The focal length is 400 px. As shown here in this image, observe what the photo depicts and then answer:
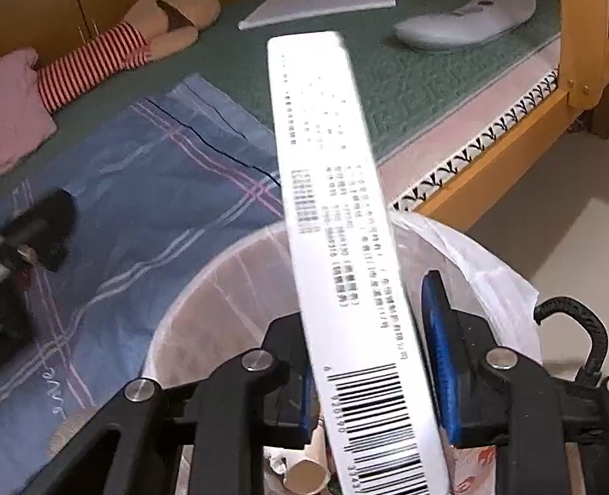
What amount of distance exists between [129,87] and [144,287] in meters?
0.785

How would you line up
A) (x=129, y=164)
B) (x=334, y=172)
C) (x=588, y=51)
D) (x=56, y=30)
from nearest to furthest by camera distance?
(x=334, y=172), (x=588, y=51), (x=129, y=164), (x=56, y=30)

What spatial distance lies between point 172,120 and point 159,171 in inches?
7.09

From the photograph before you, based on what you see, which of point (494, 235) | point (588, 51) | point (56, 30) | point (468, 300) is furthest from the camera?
point (56, 30)

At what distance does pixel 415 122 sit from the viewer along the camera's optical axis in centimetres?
54.0

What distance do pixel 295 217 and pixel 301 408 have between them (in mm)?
42

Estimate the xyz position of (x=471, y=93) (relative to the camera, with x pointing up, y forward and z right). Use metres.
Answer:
(0.240, 0.559, 0.259)

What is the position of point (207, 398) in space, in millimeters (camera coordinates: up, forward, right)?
(-31, 76, -20)

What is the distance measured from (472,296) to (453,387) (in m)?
0.213

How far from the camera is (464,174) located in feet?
1.618

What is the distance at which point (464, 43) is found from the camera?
0.647 metres

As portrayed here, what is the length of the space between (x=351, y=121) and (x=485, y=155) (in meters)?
0.482

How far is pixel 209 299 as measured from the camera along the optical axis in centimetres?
33.8

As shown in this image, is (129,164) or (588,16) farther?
(129,164)

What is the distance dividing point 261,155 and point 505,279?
399mm

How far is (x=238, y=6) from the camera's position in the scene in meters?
1.366

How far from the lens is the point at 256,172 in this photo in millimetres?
532

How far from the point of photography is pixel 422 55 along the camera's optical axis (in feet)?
2.260

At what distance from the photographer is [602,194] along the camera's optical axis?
0.776 m

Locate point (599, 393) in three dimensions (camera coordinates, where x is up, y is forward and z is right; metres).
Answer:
(-0.033, 0.062, 0.057)

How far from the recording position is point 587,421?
6.0 cm

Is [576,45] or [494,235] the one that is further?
[494,235]

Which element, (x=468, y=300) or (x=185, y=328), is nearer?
(x=468, y=300)
